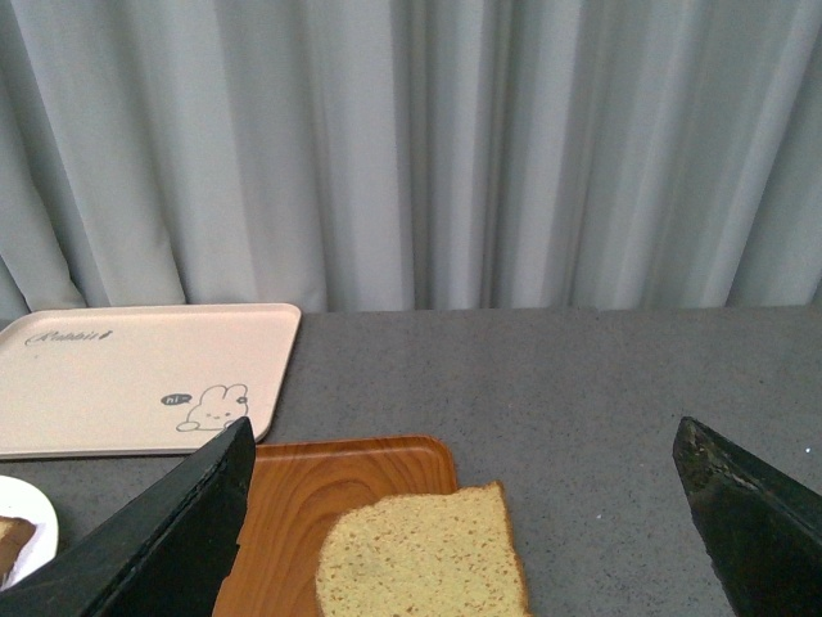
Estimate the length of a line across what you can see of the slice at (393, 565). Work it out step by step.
Physical size ≈ 13.9 cm
Opposite edges: (317, 576), (513, 548)
Size in pixels = sqrt((513 - 317)^2 + (576 - 548)^2) = 198 px
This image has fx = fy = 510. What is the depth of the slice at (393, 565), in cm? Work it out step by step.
Depth = focal length * physical size / size in pixels = 510 * 13.9 / 198 = 35.8 cm
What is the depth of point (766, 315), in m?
0.702
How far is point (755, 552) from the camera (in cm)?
7.9
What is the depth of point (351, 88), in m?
0.573
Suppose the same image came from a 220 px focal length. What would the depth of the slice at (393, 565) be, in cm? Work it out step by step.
Depth = focal length * physical size / size in pixels = 220 * 13.9 / 198 = 15.4 cm
